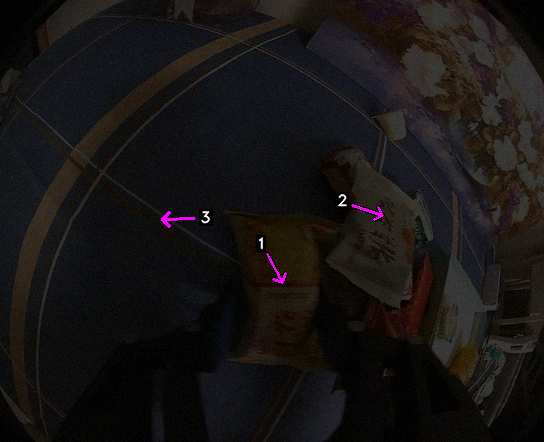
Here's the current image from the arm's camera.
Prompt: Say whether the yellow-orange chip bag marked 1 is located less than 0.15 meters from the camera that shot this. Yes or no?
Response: yes

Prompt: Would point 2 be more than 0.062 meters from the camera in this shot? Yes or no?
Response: yes

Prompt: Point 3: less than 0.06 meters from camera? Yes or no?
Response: no

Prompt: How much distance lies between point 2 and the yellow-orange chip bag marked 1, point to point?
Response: 0.078 meters

